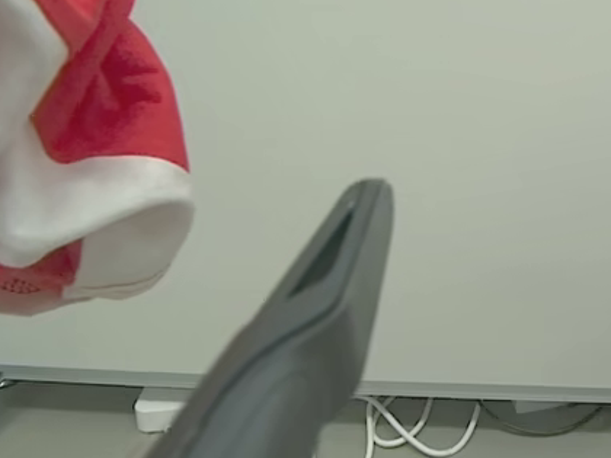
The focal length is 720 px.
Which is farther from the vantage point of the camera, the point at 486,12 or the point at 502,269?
the point at 502,269

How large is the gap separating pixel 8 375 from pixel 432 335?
0.552m

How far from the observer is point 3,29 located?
0.165 metres

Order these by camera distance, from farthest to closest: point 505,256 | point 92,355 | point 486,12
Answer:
1. point 92,355
2. point 505,256
3. point 486,12

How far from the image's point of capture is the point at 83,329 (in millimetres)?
983

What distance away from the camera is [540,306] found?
0.763 m

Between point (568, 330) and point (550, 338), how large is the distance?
0.022 meters

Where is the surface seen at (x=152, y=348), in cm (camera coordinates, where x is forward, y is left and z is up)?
(96.3, 17.3, -14.0)

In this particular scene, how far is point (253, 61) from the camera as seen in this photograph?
755 mm

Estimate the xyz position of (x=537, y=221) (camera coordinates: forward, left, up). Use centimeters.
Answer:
(72.1, -23.4, 0.5)

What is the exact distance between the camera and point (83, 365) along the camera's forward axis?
1.011 metres

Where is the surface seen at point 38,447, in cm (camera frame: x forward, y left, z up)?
(101.9, 30.7, -26.1)

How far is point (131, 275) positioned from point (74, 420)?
0.896m

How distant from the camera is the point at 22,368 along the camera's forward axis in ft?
3.435

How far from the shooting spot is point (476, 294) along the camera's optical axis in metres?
0.783

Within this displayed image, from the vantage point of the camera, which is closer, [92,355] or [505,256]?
[505,256]

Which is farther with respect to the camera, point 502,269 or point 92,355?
point 92,355

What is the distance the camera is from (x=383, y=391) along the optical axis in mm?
882

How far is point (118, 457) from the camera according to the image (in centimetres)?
97.2

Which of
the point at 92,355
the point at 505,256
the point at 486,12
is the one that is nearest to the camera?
the point at 486,12

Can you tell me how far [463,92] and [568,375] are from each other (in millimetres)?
352

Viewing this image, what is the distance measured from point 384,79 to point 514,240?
21.6 cm

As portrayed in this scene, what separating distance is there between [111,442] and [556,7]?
0.745 m
